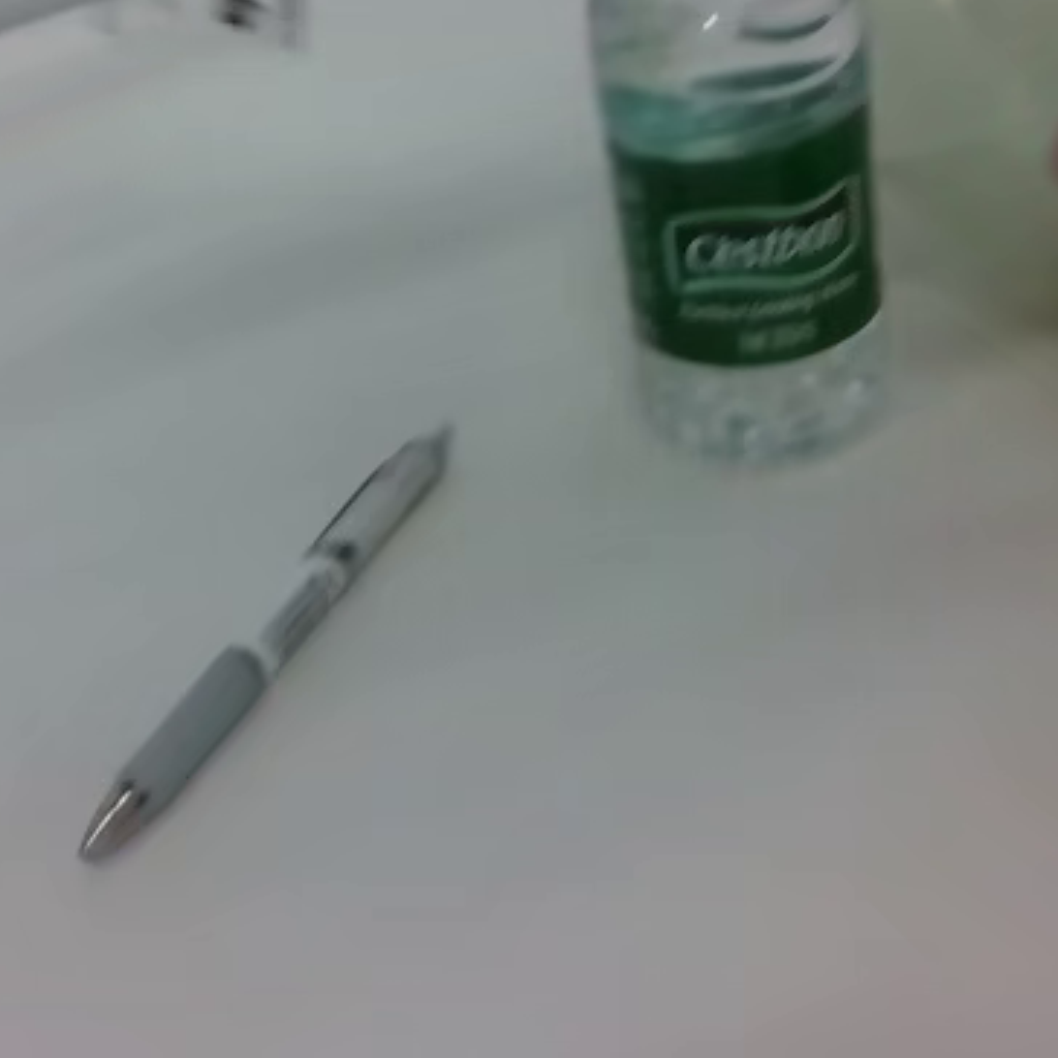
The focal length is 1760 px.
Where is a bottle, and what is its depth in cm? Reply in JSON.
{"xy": [731, 47], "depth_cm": 35.9}
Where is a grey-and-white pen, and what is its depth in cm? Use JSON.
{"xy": [239, 678], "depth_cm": 37.4}
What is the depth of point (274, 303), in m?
0.538
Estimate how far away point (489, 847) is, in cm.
32.9
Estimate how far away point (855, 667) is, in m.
0.350
